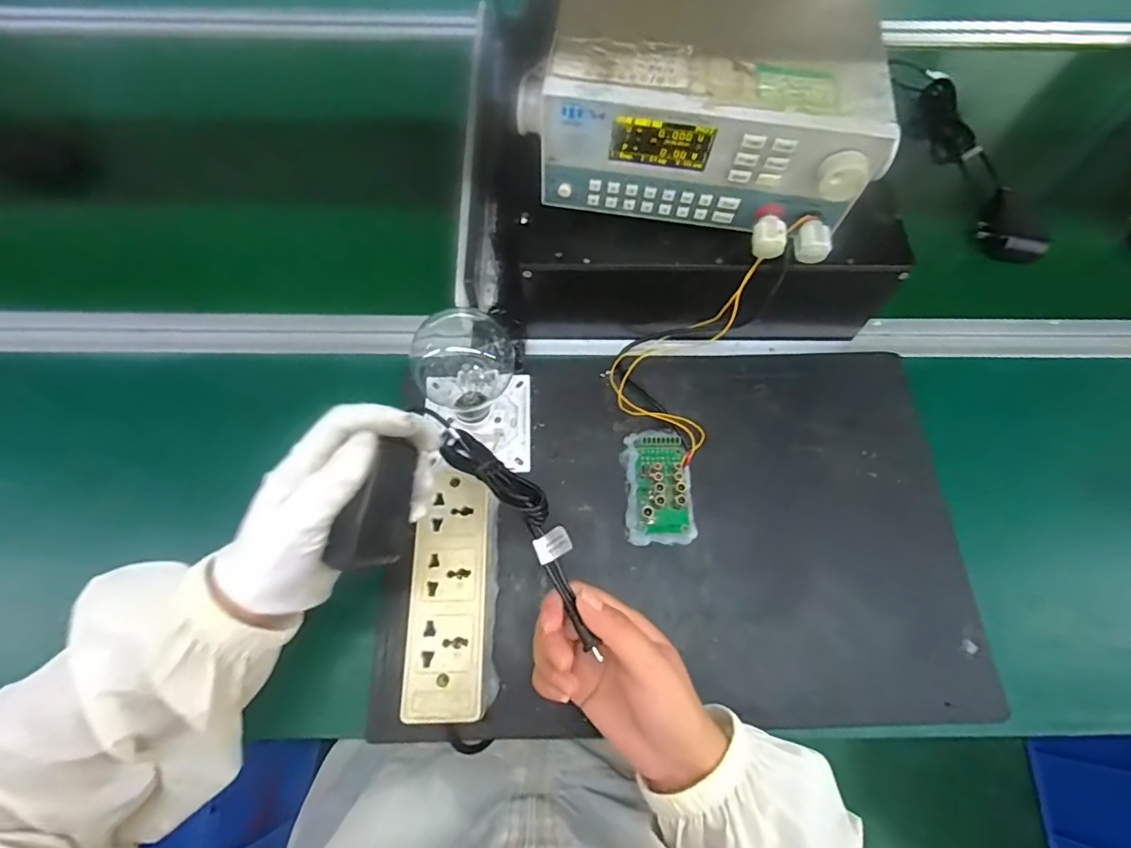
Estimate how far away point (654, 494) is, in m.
0.417
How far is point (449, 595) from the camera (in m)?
0.373
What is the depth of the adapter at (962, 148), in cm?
60.5
